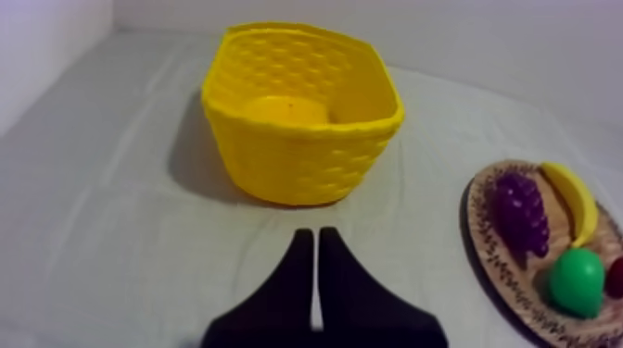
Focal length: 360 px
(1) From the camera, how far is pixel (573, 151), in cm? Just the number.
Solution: 57
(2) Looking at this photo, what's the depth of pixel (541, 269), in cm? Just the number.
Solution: 35
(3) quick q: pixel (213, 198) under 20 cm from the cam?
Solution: No
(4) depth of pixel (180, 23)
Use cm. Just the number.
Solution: 64
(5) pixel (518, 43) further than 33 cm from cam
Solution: Yes
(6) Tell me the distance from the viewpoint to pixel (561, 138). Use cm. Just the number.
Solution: 60
